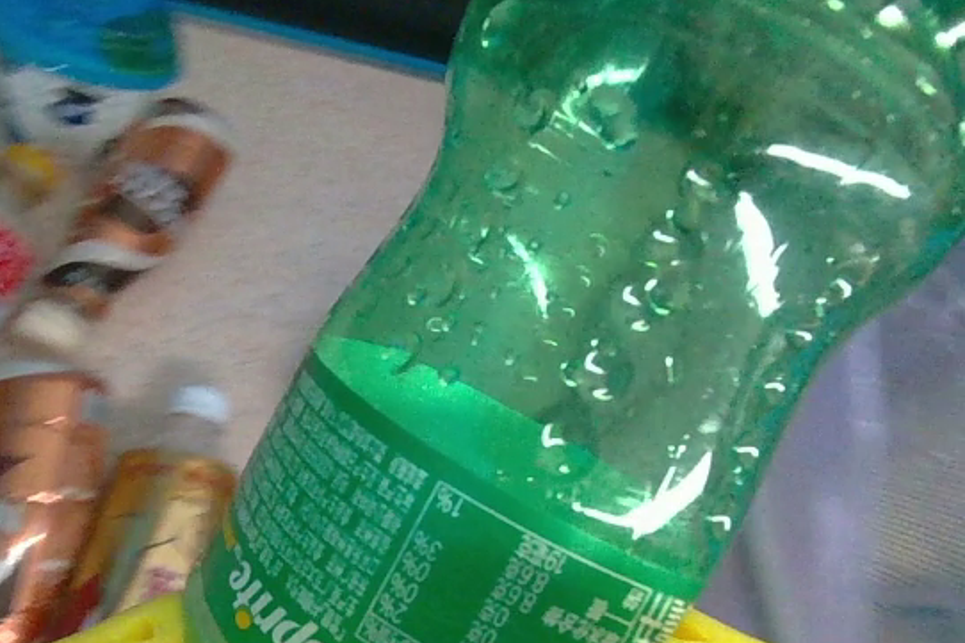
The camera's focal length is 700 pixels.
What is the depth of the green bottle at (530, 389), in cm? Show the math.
Real size ≈ 4.7 cm
Opposite edges: (342, 298), (750, 496)
Apparent size = √((750 − 342)² + (496 − 298)²) = 454 px
Depth = focal length × real size / apparent size = 700 × 4.7 / 454 = 7.2 cm
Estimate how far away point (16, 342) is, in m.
0.34
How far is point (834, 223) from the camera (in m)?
0.07
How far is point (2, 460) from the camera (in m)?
0.29
